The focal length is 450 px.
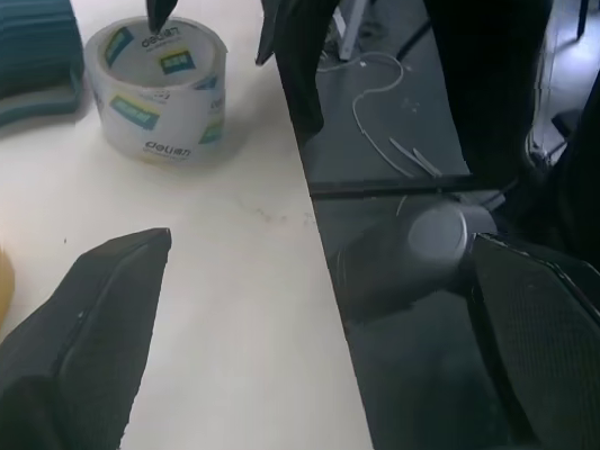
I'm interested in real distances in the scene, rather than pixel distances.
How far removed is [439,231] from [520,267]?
0.356 m

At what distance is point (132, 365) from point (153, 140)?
0.213 metres

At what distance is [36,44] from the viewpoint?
0.258 m

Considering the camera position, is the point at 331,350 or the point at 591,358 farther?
the point at 331,350

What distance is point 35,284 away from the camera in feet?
0.731

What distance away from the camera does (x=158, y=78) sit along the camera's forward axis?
0.288m

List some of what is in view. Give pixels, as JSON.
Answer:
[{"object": "cable", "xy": [377, 90]}]

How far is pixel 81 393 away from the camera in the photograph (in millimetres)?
61

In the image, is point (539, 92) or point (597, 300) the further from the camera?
point (539, 92)

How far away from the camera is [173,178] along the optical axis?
281 mm

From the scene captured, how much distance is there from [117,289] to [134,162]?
23.4 centimetres

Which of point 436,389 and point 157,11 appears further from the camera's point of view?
point 436,389

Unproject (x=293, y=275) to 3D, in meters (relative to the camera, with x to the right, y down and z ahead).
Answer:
(-0.004, 0.029, 0.255)

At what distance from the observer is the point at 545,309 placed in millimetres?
75

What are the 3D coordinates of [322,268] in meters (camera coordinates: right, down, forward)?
(0.013, 0.025, 0.261)

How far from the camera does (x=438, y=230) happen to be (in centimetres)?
42.9

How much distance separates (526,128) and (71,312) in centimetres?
98.3

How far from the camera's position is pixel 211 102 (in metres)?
0.265
